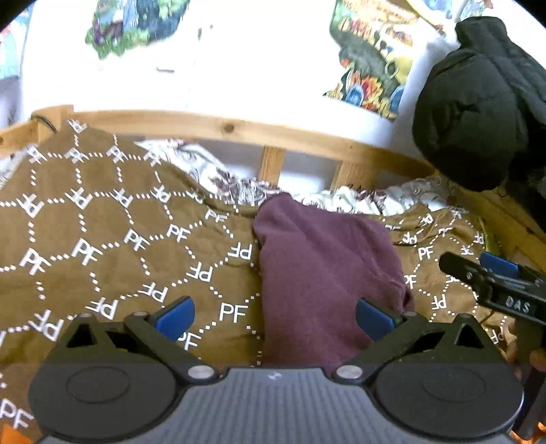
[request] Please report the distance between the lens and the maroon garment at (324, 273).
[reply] around 28.8 cm
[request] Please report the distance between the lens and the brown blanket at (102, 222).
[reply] around 26.5 cm
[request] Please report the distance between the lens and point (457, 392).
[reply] around 4.1 cm
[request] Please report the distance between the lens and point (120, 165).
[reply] around 31.9 cm
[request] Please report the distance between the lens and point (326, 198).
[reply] around 54.3 cm
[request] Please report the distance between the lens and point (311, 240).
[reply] around 32.8 cm
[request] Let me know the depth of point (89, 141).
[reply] around 28.9 cm
